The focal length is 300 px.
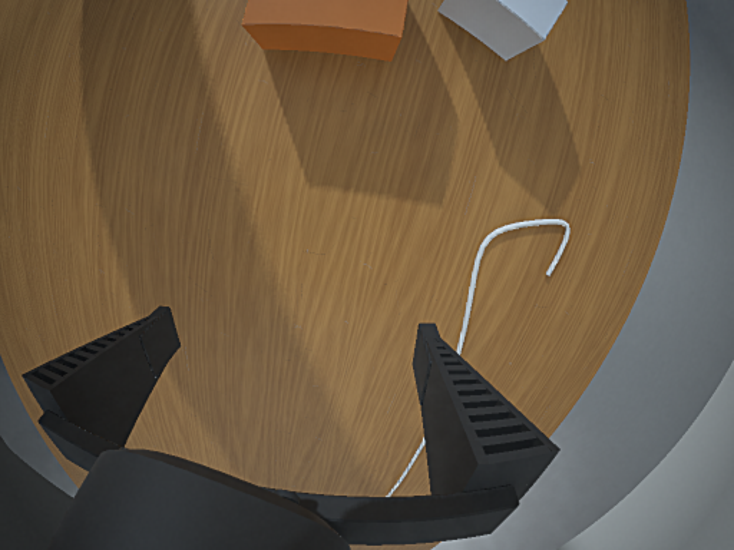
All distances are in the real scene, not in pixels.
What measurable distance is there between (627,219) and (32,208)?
18.72 inches

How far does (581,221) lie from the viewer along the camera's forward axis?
0.547 ft

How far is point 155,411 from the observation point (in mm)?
213

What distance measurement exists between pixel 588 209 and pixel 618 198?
3.3 cm

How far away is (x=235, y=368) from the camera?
195 millimetres

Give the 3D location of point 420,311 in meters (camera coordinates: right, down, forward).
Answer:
(0.033, 0.022, 0.184)

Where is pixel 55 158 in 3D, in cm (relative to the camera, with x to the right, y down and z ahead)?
(-23.1, -8.7, 12.8)

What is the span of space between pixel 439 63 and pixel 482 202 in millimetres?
82

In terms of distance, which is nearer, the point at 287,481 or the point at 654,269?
the point at 287,481

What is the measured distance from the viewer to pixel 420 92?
138 mm

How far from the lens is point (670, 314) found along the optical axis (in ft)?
3.536

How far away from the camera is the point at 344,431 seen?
22.2 centimetres

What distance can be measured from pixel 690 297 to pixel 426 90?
2.086 meters

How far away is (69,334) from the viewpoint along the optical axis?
0.181 metres

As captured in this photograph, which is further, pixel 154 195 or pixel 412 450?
pixel 412 450

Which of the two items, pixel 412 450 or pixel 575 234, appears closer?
pixel 575 234

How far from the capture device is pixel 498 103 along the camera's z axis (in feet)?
0.459

